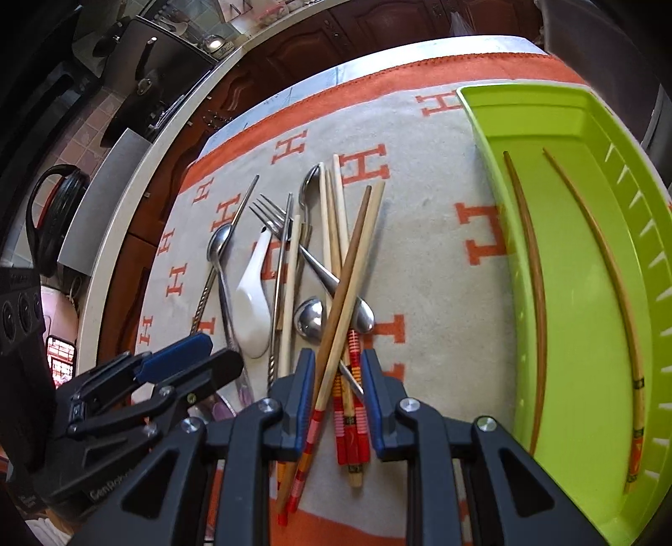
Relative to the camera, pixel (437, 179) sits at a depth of 16.2 cm.
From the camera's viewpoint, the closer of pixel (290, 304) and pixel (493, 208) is pixel (493, 208).
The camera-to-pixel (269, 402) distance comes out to 8.0 cm.
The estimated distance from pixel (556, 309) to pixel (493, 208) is 7.4 cm.
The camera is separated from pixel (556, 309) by 10.1 cm.
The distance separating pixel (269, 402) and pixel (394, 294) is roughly 10.0 cm.
